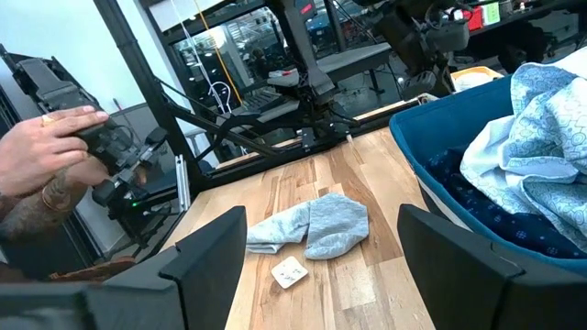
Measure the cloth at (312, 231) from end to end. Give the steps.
Physical size: about 16.9 cm
Endpoints: (253, 252), (366, 213)
Size in the image = sqrt((366 - 253)^2 + (252 - 213)^2) = 120 px
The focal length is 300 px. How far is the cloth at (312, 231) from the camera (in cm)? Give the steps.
Distance from the camera = focal length * physical size / size in the image = 300 * 16.9 / 120 = 42.2 cm
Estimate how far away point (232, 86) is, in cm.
346.4
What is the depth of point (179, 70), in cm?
326.7
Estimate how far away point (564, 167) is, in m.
0.20
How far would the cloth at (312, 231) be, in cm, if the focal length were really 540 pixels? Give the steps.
Distance from the camera = focal length * physical size / size in the image = 540 * 16.9 / 120 = 76.0 cm
